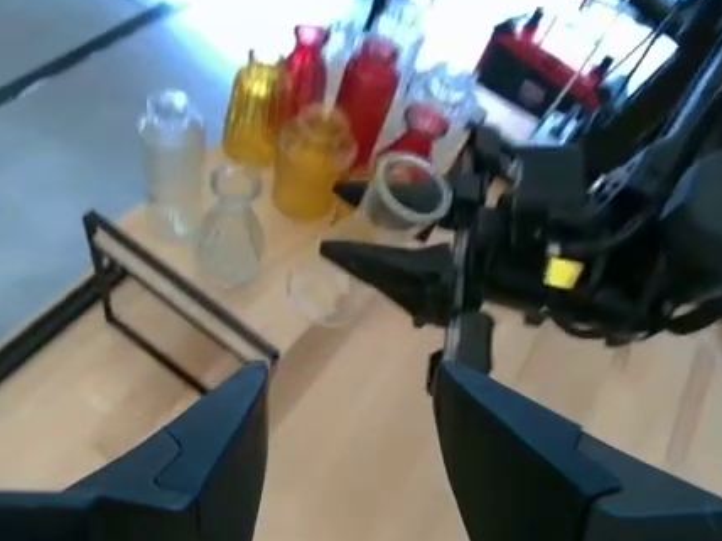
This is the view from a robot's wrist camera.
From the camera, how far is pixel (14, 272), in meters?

about 1.399 meters

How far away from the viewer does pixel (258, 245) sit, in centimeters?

about 44.8 centimeters

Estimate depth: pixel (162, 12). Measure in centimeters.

about 220.9 centimeters

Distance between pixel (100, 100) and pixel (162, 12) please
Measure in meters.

about 0.602 meters

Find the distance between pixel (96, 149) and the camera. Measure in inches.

about 67.7 inches

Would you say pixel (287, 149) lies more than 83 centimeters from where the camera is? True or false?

false

